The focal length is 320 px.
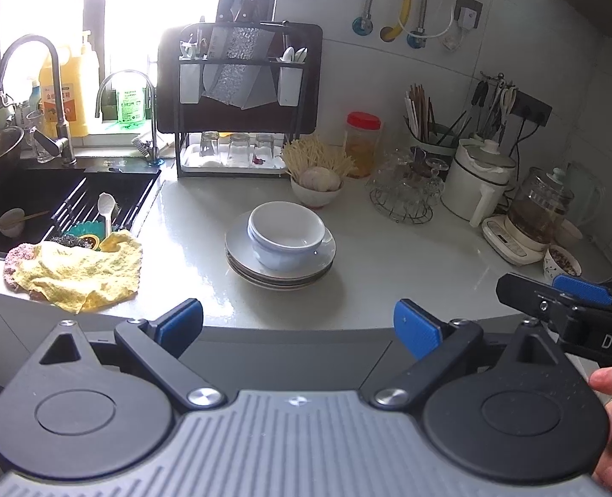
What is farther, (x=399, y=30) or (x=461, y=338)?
(x=399, y=30)

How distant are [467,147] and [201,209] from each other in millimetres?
682

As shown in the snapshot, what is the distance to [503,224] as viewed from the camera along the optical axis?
0.750 meters

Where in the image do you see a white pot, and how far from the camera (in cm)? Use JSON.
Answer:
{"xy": [476, 178], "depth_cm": 72.1}

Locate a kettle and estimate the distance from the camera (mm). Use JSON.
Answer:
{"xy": [538, 212], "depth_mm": 638}

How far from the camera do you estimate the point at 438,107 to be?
33.64 inches

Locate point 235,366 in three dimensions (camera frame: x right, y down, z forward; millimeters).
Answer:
(-119, 204, 513)

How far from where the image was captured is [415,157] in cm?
74.2

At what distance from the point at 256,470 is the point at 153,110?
2.750 ft

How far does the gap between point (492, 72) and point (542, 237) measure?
0.548 metres

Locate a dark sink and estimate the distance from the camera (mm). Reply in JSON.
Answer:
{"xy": [45, 200], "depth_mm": 742}

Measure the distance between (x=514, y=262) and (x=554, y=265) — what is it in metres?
0.112

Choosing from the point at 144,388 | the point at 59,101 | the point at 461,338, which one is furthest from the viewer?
the point at 59,101

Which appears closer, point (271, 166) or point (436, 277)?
point (436, 277)

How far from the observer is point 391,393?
0.209 ft

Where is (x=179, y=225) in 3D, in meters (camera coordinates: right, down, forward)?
(-0.254, -0.044, 0.606)

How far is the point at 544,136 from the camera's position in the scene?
3.098 feet

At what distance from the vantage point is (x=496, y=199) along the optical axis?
75.2 centimetres

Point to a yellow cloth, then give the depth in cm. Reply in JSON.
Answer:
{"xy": [79, 272], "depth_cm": 44.8}

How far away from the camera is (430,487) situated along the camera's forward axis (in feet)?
0.123

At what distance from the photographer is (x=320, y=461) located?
0.149 ft
